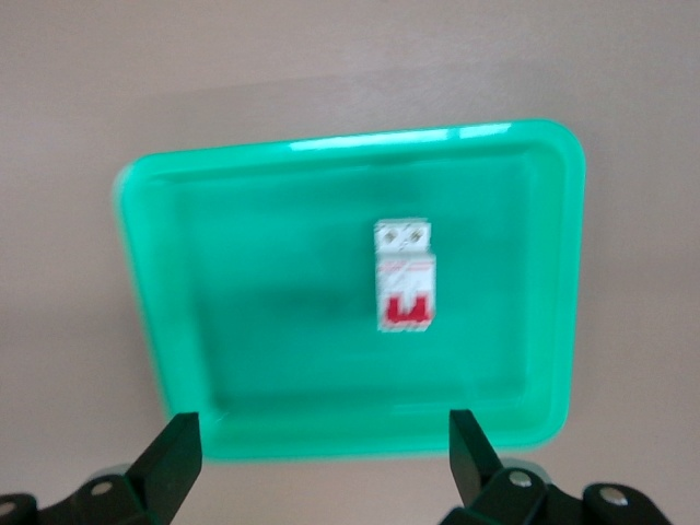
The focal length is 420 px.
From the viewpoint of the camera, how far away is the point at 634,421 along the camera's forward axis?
37.3cm

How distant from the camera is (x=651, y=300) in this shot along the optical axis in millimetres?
340

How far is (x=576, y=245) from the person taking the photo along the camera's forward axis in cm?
30.4

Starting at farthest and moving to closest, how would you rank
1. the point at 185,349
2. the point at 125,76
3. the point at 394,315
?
1. the point at 185,349
2. the point at 125,76
3. the point at 394,315

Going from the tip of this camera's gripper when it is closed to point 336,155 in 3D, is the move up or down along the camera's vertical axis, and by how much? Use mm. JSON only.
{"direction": "up", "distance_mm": 135}

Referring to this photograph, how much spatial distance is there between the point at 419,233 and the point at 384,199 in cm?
5.2

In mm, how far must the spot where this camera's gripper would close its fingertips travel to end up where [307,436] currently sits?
227

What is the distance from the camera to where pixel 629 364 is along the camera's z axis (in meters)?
0.357

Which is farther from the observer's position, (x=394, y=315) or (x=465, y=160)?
(x=465, y=160)

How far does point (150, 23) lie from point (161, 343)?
0.785ft

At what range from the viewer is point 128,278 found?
35.4cm

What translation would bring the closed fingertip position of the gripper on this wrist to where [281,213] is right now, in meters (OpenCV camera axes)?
(-0.045, -0.099, 0.168)

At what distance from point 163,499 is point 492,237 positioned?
0.281 metres

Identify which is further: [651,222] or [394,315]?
[651,222]

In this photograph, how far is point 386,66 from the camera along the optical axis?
0.982 ft

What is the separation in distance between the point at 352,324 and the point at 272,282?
7.5cm

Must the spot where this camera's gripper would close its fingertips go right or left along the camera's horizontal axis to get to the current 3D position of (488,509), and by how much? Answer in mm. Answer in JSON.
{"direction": "right", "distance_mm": 40}

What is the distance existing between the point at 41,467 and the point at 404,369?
0.372 metres

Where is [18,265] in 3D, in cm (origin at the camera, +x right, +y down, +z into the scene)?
(-28.2, 0.1, 35.4)

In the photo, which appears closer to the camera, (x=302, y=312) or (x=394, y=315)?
(x=394, y=315)

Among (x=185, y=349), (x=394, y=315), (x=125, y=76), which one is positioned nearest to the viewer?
(x=394, y=315)

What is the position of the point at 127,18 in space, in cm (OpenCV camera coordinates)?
(-15.9, -17.4, 29.6)

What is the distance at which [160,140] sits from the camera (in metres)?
0.320

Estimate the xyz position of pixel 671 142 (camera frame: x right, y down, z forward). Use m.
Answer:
(0.232, -0.089, 0.305)

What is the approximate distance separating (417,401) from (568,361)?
0.129 m

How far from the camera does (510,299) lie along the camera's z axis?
34.5cm

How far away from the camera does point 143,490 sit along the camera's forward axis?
0.366ft
